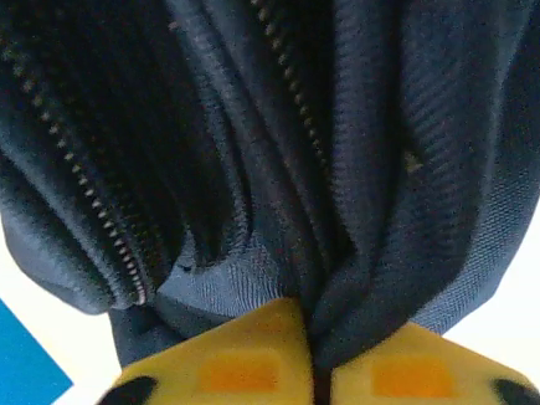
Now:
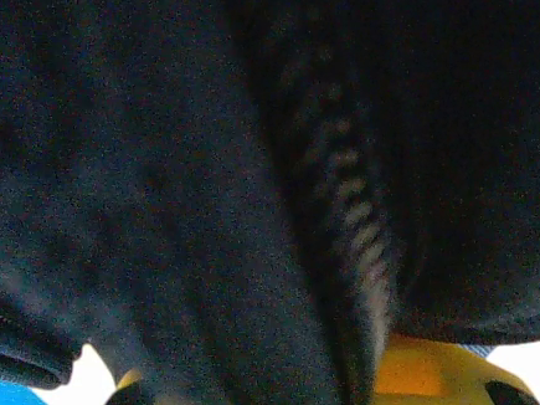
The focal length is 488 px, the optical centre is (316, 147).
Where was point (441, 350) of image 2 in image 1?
on the gripper
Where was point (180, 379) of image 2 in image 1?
on the gripper
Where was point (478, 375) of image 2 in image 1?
on the gripper
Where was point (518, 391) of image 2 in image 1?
on the gripper
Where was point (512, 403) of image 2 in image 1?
on the gripper
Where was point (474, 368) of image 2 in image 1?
on the gripper
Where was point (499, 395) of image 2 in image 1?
on the gripper
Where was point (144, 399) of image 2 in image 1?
on the gripper
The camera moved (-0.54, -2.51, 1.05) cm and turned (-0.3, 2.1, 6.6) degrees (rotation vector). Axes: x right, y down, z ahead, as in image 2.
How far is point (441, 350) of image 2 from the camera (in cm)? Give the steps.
Same point in image 1: it moves with the camera, so can't triangulate
Depth by eye ≈ 7.1 cm
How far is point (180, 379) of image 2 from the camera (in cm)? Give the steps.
Same point in image 1: it moves with the camera, so can't triangulate
Depth by eye ≈ 5.9 cm
